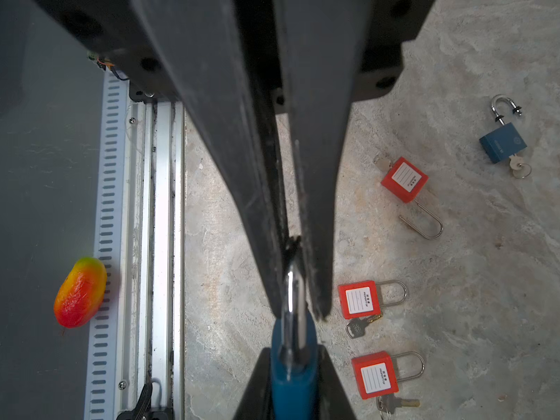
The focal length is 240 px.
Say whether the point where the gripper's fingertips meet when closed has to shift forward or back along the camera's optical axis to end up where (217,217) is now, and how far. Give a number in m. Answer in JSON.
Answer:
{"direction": "forward", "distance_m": 0.258}

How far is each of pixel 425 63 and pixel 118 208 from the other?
50.5 cm

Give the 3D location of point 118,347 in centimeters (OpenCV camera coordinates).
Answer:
(-22.0, 17.6, 31.8)

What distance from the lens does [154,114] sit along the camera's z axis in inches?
15.54

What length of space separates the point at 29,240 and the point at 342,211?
1.521 feet

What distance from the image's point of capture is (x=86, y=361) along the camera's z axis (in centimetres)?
31.9

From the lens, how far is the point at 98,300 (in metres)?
0.309

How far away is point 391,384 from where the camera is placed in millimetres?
267

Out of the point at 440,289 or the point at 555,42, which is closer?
the point at 440,289

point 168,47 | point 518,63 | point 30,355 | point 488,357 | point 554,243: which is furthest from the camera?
point 518,63

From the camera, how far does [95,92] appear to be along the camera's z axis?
1.319ft

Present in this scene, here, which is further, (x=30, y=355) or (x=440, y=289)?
(x=30, y=355)

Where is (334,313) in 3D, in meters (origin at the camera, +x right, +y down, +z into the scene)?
(0.073, 0.131, 0.307)

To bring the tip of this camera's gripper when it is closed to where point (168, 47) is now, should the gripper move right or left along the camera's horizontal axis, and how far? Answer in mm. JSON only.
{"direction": "left", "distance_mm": 23}

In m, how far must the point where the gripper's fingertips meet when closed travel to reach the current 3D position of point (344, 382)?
0.263

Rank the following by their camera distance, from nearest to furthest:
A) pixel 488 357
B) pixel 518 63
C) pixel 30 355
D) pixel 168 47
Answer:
pixel 168 47
pixel 488 357
pixel 30 355
pixel 518 63

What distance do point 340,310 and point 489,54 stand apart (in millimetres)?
422

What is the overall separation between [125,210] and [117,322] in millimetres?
148

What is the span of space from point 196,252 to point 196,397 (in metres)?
0.178

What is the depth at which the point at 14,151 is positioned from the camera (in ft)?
1.292

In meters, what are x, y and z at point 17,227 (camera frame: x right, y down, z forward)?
(-0.395, 0.025, 0.367)

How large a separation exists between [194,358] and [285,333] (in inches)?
12.54

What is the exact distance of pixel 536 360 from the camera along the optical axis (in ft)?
0.901

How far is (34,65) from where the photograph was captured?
0.423 m

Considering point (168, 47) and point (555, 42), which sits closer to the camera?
point (168, 47)

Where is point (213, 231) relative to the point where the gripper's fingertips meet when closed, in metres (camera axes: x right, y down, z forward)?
(-0.098, -0.026, 0.254)

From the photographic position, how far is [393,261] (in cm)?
31.3
